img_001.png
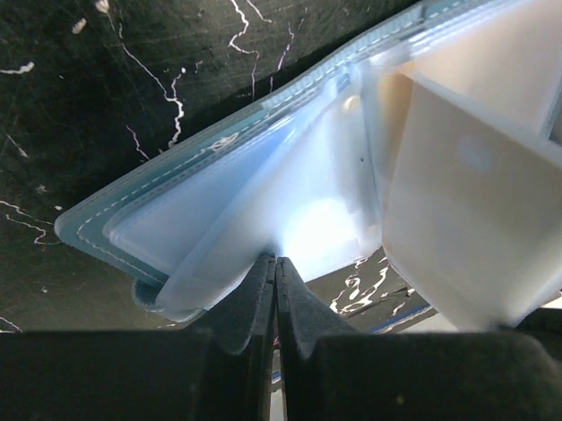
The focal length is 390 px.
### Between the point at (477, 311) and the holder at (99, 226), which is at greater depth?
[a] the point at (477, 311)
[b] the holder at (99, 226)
a

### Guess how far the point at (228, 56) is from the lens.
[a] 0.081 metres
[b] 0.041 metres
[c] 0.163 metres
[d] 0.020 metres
a

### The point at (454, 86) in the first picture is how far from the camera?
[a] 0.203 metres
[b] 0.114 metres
b

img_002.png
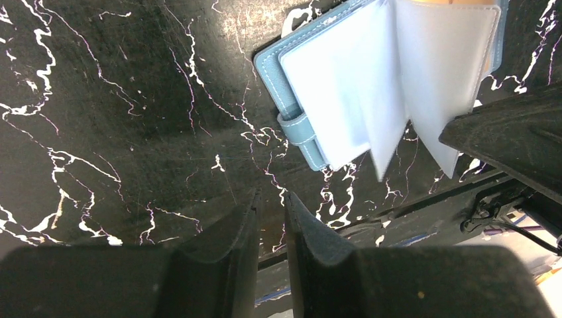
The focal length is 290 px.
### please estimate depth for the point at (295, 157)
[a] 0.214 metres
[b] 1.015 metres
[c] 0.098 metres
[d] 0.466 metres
a

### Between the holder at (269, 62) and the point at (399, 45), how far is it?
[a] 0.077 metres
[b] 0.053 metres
a

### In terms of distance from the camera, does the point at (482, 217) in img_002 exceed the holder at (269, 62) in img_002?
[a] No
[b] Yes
b

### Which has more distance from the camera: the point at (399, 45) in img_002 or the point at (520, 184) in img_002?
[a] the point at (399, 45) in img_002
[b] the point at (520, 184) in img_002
b

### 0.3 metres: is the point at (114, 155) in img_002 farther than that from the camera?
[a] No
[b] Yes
a

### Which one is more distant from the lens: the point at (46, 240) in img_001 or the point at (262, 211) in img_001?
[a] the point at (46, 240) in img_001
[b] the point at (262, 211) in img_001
b

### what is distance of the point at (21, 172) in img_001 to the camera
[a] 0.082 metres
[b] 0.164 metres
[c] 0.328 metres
a

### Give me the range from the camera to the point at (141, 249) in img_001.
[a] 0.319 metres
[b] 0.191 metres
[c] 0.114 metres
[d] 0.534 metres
c

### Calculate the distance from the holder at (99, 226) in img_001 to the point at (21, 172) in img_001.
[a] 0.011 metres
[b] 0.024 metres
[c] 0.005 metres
b

